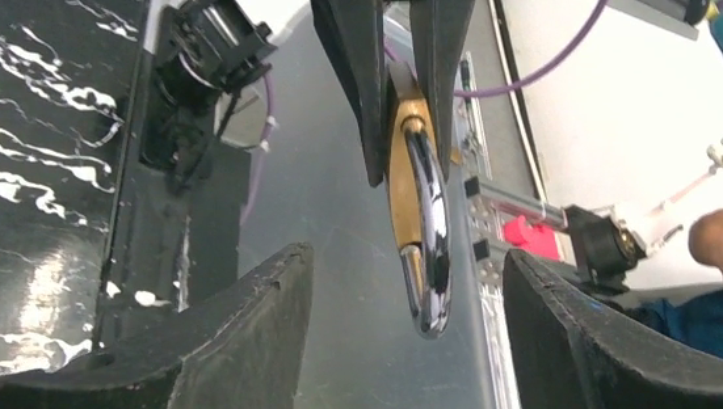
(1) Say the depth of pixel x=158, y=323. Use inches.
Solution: 20.2 inches
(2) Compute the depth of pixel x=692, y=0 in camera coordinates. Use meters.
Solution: 0.848 meters
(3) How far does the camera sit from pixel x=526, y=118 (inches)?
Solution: 107.8 inches
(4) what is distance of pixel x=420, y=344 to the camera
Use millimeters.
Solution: 706 millimeters
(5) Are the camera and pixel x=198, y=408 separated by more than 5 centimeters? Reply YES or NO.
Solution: YES
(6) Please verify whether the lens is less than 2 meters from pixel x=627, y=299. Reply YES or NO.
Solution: YES
